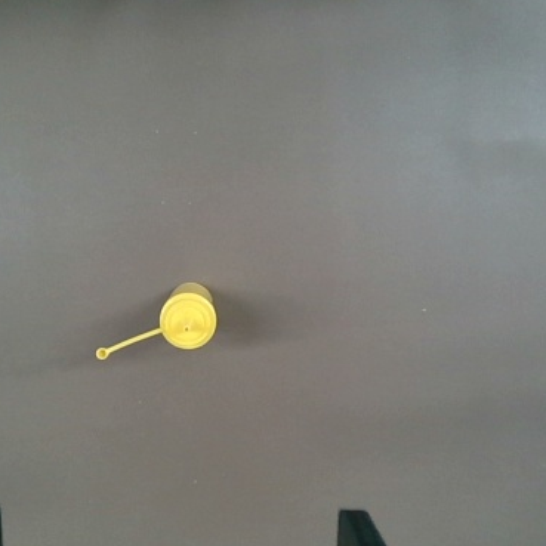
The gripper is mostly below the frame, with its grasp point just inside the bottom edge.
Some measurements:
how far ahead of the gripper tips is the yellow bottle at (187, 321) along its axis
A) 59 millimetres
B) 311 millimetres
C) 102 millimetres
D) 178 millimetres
B) 311 millimetres
